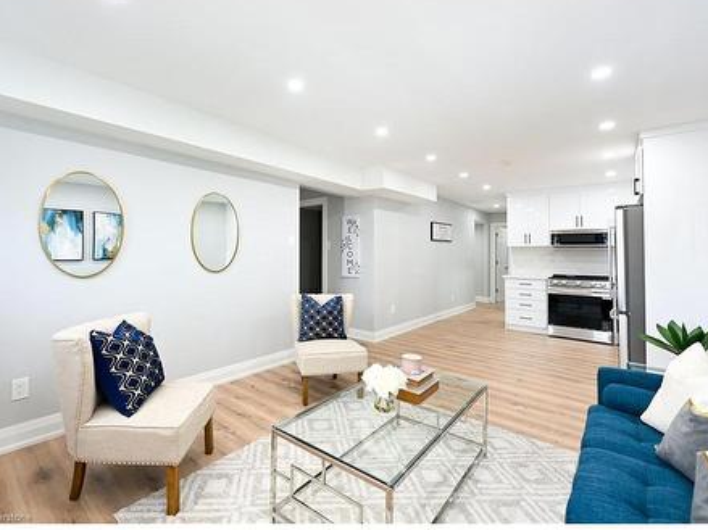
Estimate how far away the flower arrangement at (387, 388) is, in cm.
183.1
